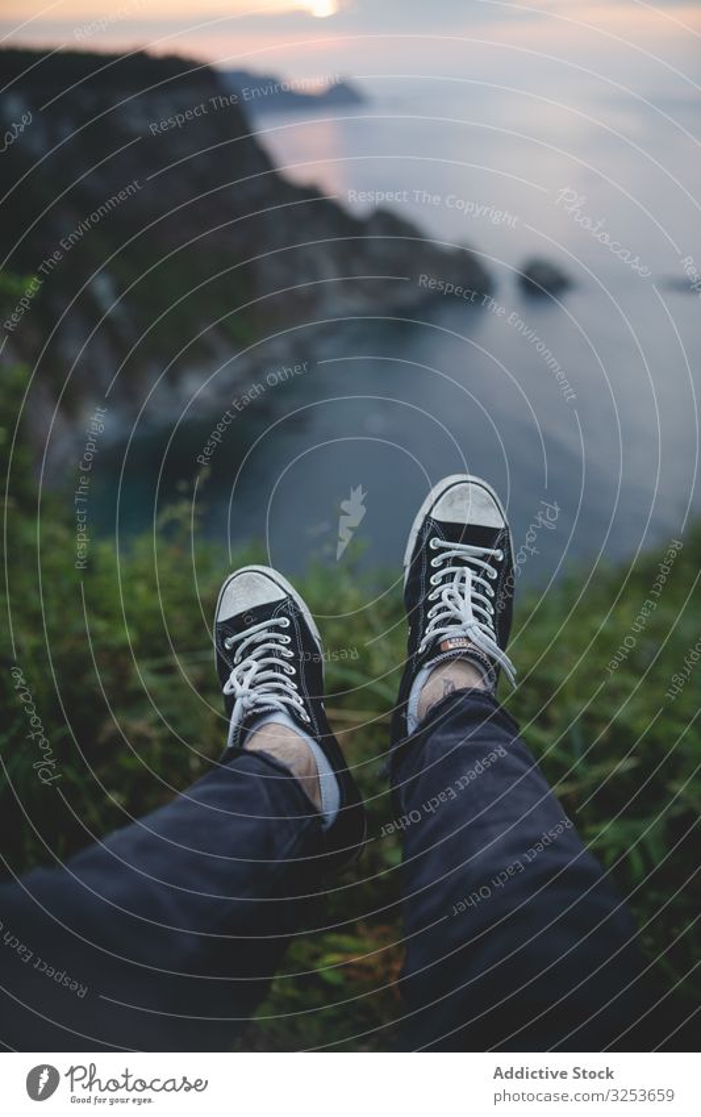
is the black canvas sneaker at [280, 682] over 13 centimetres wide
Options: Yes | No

No

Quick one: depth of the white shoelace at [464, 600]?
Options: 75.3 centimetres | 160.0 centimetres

75.3 centimetres

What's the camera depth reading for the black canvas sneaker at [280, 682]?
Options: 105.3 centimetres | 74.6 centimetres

74.6 centimetres

